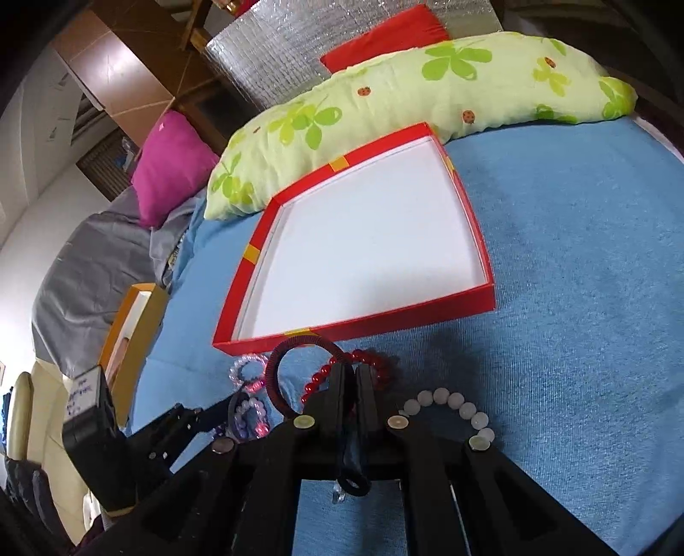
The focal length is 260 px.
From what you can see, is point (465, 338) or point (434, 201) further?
point (434, 201)

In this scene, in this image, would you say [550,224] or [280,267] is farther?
[280,267]

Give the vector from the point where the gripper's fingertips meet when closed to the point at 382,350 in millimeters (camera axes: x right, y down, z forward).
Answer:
(24, -2, 50)

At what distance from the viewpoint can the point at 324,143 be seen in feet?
1.101

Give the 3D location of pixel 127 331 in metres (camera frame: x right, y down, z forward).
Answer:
(-0.590, 0.081, 0.524)

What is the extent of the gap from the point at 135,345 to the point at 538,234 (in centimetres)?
71.9

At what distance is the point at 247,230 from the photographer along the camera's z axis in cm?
46.2

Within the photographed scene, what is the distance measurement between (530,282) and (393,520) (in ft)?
0.570

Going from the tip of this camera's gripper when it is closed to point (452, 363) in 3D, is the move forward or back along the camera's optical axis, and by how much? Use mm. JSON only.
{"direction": "forward", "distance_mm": 19}

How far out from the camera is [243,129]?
0.478 m

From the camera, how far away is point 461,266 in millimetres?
178

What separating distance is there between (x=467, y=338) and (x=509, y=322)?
0.029m

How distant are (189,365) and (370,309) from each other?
0.930 ft

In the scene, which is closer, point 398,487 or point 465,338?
point 398,487

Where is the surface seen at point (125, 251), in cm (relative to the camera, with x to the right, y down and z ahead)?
(-74.9, -17.1, 64.4)

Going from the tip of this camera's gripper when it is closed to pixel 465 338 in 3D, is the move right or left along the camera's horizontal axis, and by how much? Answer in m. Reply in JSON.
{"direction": "right", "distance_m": 0.074}

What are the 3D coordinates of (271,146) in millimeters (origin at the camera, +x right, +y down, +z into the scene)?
(-126, -260, 373)

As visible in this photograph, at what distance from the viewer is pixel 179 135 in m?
0.623

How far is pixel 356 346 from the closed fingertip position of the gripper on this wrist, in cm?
6.3

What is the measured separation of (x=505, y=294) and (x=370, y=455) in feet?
0.456

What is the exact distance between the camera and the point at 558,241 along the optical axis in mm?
146

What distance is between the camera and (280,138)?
1.178 feet

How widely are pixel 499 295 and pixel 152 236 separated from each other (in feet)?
2.923

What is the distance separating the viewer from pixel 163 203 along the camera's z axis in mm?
690

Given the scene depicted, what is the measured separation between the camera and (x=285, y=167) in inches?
14.83

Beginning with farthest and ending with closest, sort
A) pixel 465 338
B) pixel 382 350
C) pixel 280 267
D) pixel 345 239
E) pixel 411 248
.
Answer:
pixel 280 267 → pixel 345 239 → pixel 411 248 → pixel 382 350 → pixel 465 338

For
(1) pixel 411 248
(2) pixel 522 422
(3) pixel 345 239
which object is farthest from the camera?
(3) pixel 345 239
